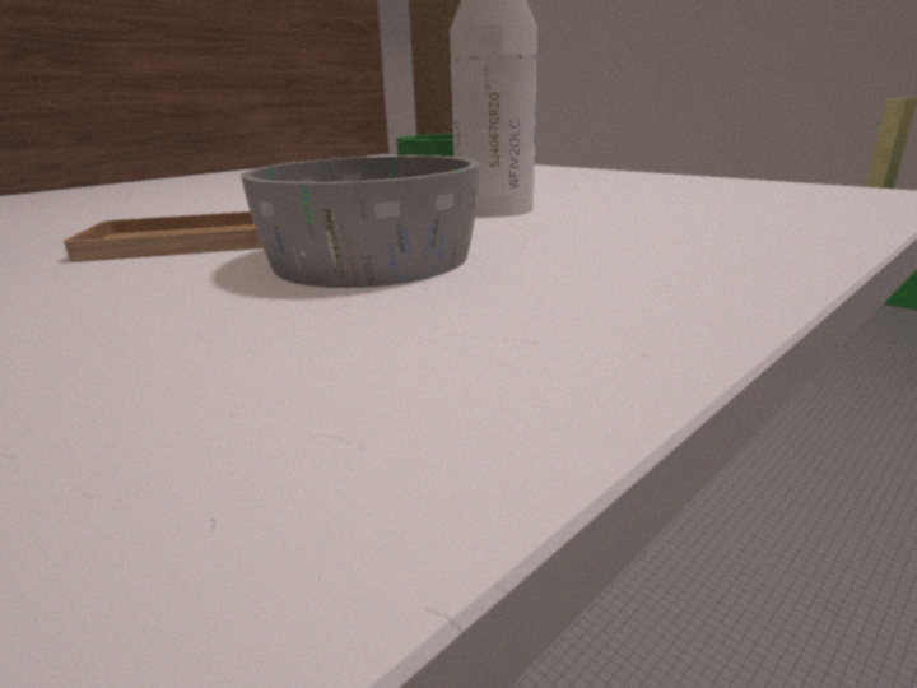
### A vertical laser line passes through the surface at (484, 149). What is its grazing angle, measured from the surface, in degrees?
roughly 0°

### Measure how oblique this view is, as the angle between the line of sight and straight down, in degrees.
roughly 67°

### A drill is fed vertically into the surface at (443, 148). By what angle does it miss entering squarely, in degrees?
roughly 90°

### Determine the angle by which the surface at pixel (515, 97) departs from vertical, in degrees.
roughly 0°

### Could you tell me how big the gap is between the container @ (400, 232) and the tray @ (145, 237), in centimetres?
roughly 2 centimetres

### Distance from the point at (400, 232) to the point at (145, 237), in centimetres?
roughly 18 centimetres

